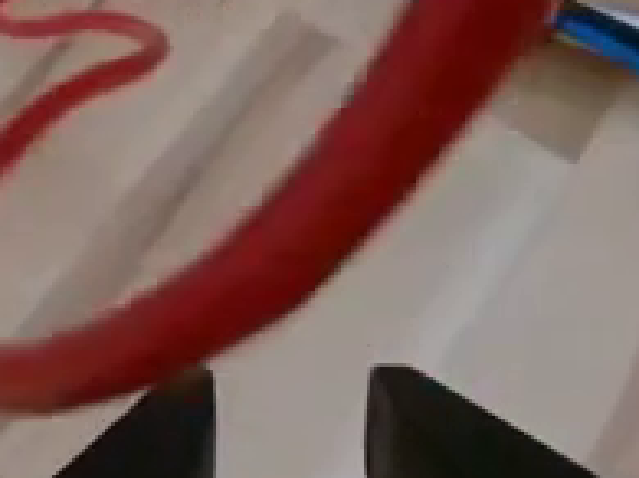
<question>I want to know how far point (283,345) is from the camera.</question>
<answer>10.0 in</answer>
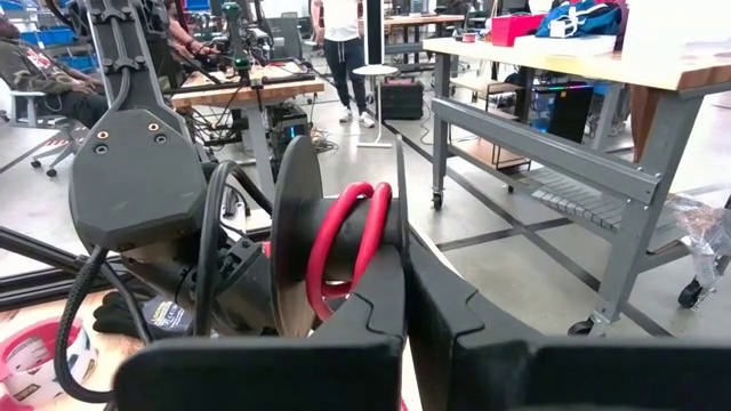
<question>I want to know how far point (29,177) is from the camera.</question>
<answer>129.1 in</answer>
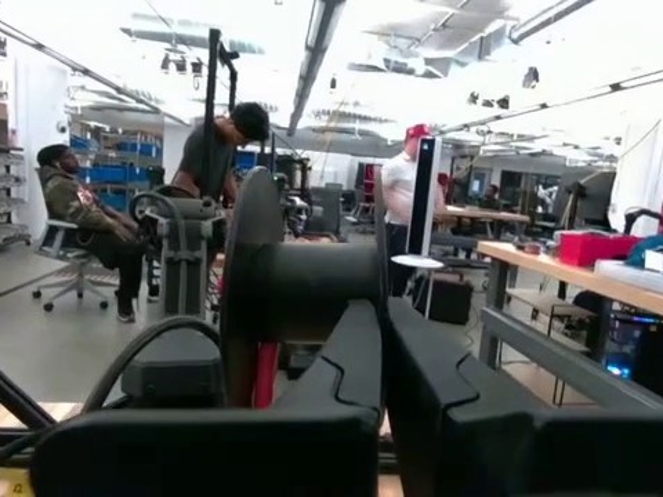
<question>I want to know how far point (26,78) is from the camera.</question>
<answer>194.0 in</answer>
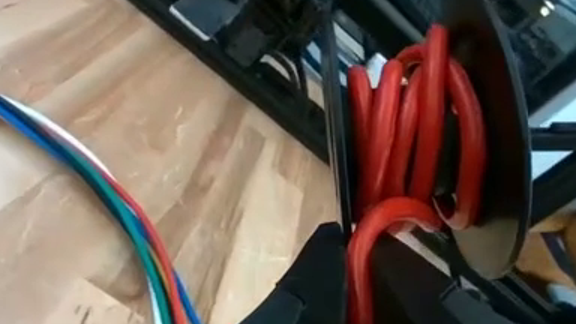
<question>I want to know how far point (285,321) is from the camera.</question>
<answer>2.4 in</answer>
